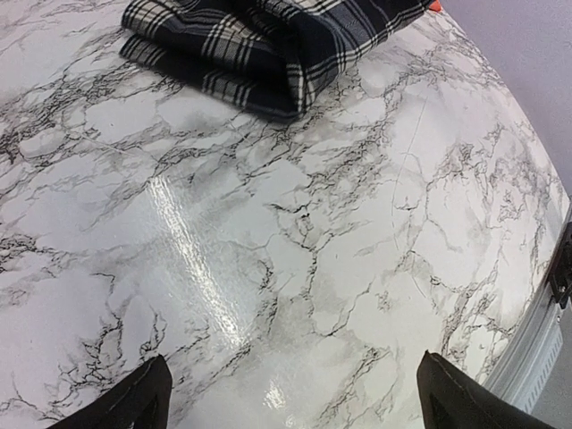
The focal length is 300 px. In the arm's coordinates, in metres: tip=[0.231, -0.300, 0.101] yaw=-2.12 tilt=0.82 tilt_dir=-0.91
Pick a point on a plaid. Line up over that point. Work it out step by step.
Plaid: at (263, 55)
Going straight down, the gripper lands at: (242, 350)
Offset right in the image ~ -0.001 m
Offset up in the image ~ 0.205 m
Image right, in the arm's axes = (cos(yaw), sin(yaw)) = (cos(-2.12), sin(-2.12)) = (-0.522, -0.853)
Image up, in the arm's axes = (-sin(yaw), cos(yaw)) = (0.853, -0.522)
Move = offset right * image right + offset up * image up = -0.001 * (-0.522, -0.853) + 0.205 * (0.853, -0.522) = (0.175, -0.106) m
New position = tip + move = (0.231, -0.300) + (0.175, -0.106) = (0.406, -0.406) m
Length of the move = sqrt(0.175**2 + (-0.106)**2) = 0.205 m
Lined up already (within 0.02 m)? 0.205 >= 0.02, so no
